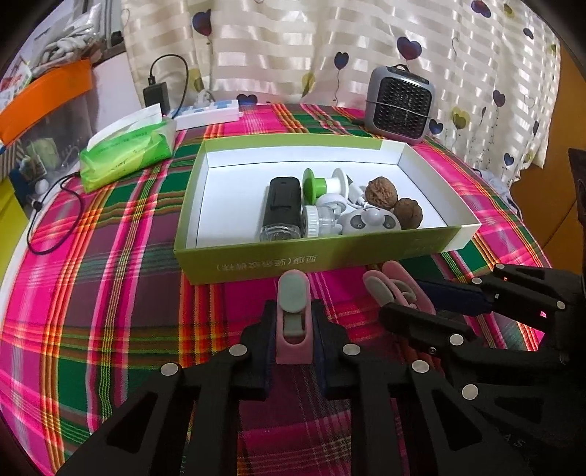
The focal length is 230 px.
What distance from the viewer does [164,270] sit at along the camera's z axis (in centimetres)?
14.1

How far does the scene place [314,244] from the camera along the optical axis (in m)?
0.123

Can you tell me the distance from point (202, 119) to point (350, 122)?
270 millimetres

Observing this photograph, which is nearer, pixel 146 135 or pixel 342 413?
pixel 342 413

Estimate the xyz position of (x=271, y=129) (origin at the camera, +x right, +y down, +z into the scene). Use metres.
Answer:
(-0.032, -0.184, 0.313)

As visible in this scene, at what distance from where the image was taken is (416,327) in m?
0.094

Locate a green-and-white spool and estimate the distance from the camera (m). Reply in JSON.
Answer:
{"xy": [322, 185], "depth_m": 0.172}

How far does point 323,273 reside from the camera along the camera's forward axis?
0.488ft

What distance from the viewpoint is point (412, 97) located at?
0.270m

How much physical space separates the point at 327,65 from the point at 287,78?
9.1cm

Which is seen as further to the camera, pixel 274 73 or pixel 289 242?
pixel 274 73

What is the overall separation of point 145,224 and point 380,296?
0.631ft

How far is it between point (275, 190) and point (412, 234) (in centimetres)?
10.5

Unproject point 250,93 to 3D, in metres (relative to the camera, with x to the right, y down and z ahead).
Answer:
(-0.090, -0.329, 0.390)

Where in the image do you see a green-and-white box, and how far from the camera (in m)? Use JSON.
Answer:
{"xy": [205, 190], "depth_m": 0.195}

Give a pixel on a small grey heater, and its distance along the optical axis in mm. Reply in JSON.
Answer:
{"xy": [401, 104], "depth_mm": 284}

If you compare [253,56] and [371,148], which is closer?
[371,148]

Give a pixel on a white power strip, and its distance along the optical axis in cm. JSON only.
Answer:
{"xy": [208, 111], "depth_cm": 31.1}

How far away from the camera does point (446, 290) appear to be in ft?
0.348

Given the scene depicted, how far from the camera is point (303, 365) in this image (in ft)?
0.360

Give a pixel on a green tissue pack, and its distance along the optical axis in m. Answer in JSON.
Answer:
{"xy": [128, 150], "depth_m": 0.203}

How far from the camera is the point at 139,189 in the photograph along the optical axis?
198 mm
